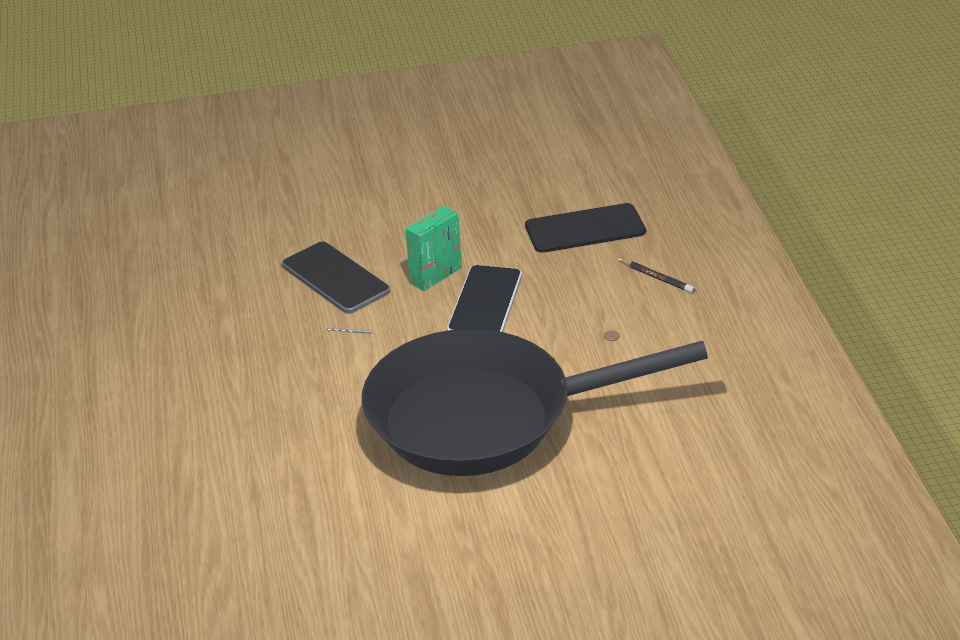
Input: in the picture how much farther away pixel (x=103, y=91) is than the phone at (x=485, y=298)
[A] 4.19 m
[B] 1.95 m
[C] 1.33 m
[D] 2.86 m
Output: B
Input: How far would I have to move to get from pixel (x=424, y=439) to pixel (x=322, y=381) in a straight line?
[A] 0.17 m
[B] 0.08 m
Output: A
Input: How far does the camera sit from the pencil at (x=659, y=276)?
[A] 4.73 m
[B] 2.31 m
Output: B
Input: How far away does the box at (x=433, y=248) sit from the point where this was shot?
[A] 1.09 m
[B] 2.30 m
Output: B
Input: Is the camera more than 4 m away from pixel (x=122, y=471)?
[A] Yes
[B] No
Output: B
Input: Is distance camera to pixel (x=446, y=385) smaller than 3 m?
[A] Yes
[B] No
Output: A
